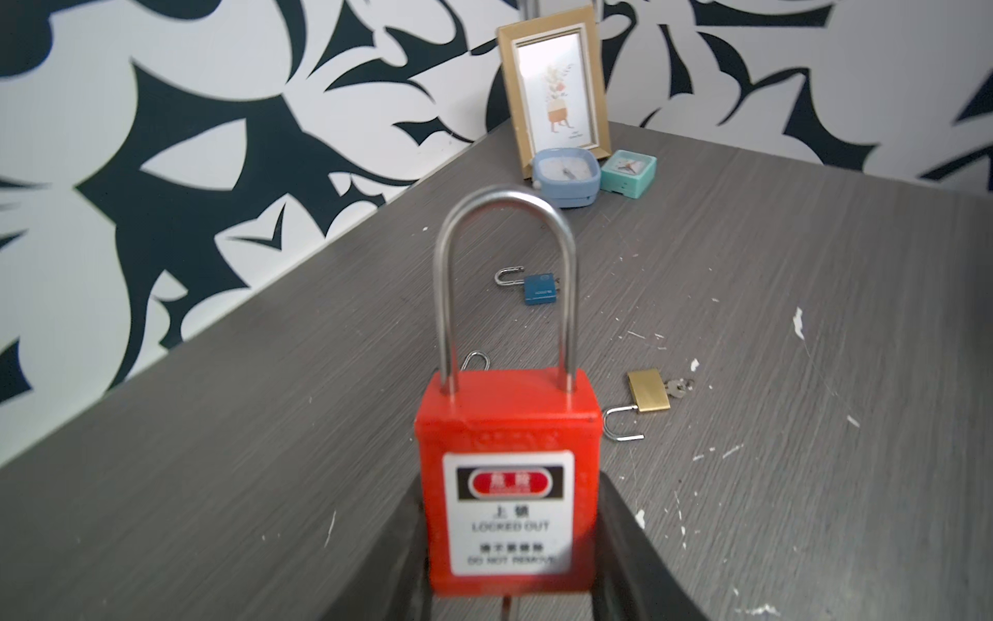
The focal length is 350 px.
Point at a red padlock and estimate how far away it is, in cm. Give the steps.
Location: (507, 429)
Edges: (422, 399), (599, 408)
Apparent size = sqrt((599 - 422)^2 + (408 - 399)^2) = 177 px
Real size: about 3.8 cm
Depth = focal length * real size / apparent size = 350 * 3.8 / 177 = 7.5 cm
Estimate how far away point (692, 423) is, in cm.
29.1
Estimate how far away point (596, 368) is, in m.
0.334
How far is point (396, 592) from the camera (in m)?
0.063
